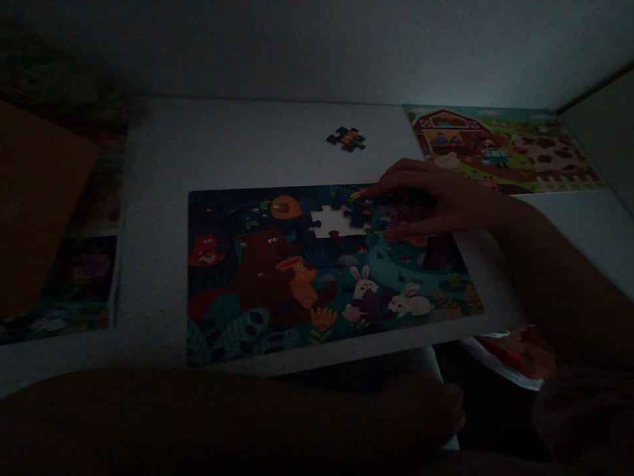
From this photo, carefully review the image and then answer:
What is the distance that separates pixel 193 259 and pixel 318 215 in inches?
5.83

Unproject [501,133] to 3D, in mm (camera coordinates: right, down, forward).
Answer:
(311, -233, 322)

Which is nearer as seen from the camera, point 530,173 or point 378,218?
point 378,218

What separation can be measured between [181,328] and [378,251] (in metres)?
0.221

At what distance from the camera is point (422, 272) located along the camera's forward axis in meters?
0.235

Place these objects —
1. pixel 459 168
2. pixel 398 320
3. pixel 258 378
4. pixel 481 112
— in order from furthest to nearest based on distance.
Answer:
pixel 481 112 > pixel 459 168 > pixel 398 320 > pixel 258 378

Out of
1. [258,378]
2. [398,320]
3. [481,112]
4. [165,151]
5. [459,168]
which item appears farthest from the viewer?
[481,112]

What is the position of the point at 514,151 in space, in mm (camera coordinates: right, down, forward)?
(323, -188, 313)

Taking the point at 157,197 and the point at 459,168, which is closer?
the point at 157,197

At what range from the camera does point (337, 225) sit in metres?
0.243

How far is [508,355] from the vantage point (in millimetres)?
649

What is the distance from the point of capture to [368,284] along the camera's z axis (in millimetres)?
224

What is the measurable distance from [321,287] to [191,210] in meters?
0.181

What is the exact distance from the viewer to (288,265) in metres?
0.223

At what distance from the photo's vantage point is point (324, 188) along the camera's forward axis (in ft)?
0.844

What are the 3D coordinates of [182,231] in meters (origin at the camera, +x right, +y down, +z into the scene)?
(-0.142, -0.010, 0.225)

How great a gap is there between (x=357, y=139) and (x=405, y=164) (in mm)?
110

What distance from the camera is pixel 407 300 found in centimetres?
22.3

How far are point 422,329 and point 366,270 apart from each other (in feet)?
0.334

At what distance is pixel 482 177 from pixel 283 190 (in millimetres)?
291

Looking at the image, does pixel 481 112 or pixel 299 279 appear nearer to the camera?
pixel 299 279

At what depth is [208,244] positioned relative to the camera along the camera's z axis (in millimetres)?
222

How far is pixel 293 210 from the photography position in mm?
245
